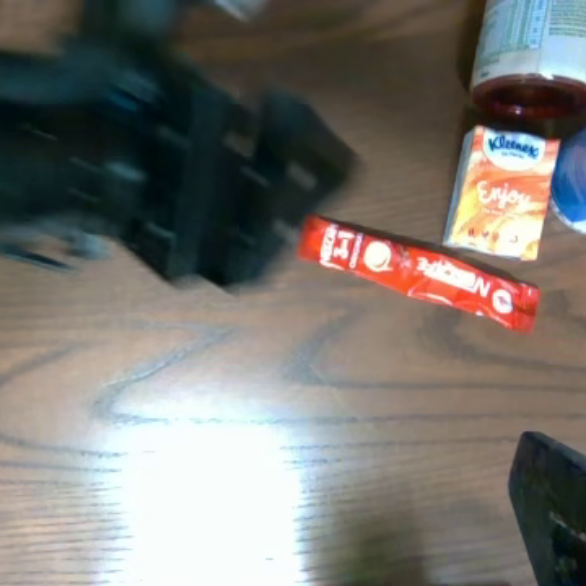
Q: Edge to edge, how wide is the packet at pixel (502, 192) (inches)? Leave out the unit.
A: 2.1
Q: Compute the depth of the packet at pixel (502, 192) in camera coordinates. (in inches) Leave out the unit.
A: 12.2
